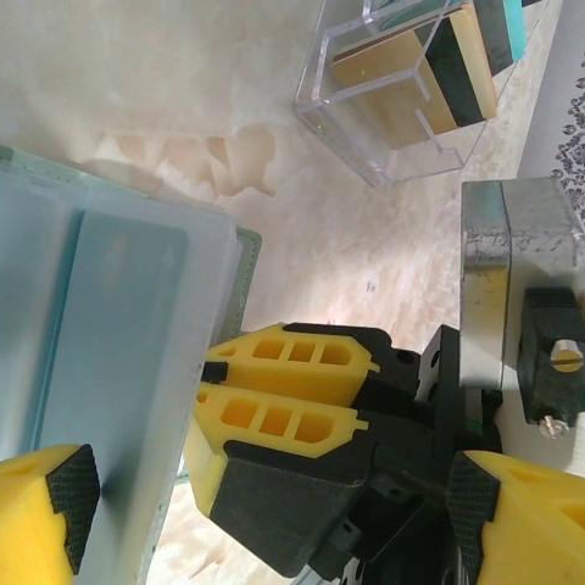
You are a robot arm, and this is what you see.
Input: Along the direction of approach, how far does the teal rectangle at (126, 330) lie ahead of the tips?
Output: 0.018 m in the pointing direction.
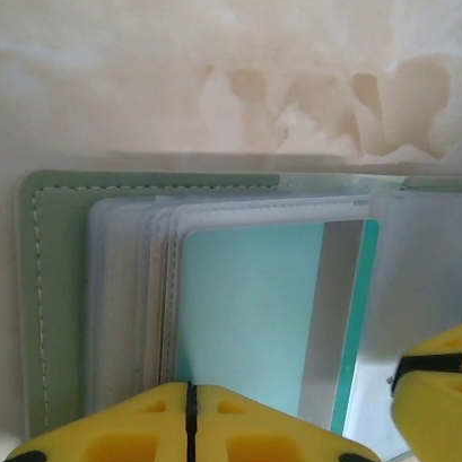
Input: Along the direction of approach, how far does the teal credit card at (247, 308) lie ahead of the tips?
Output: 0.017 m in the pointing direction.
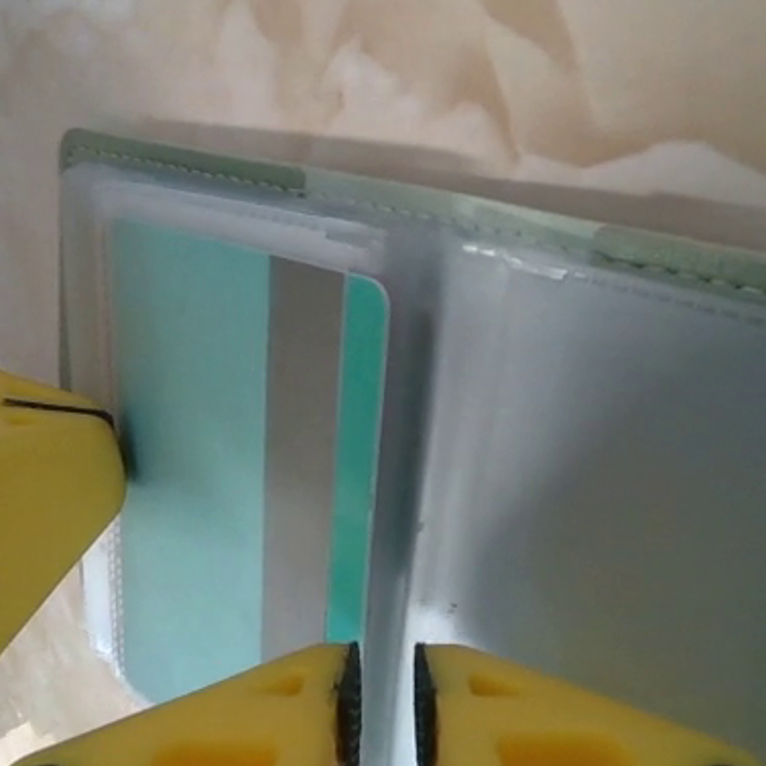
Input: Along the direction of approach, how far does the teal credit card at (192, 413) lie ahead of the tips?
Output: 0.041 m in the pointing direction.
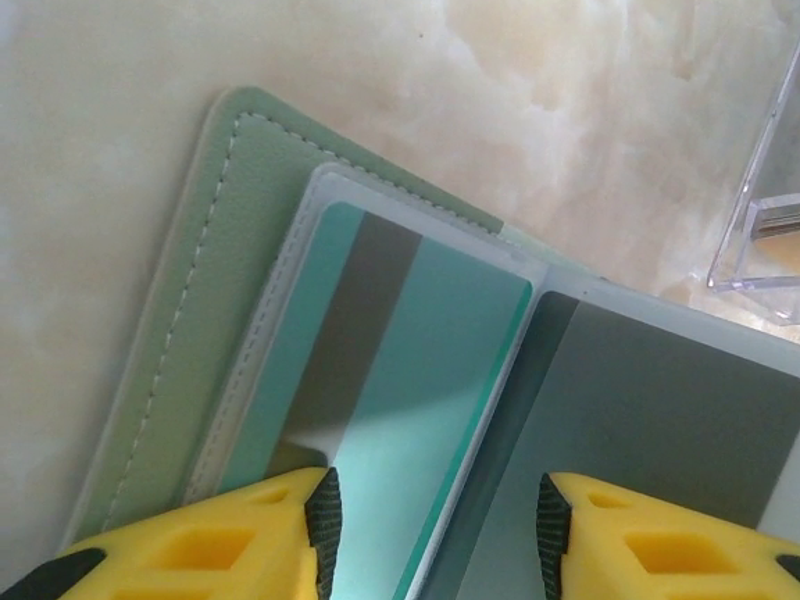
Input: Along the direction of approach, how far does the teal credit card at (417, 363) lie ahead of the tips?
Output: 0.015 m in the pointing direction.
